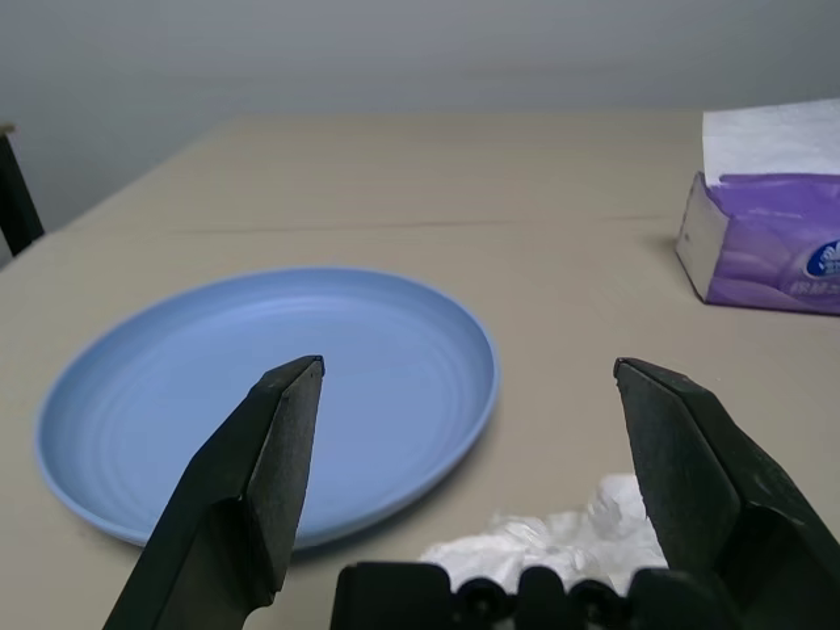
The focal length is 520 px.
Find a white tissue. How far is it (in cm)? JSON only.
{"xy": [782, 138], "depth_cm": 30.9}
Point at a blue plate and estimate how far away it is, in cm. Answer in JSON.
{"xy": [141, 399], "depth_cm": 22.8}
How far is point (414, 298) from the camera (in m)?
0.28
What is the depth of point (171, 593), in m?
0.06
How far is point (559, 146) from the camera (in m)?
0.71
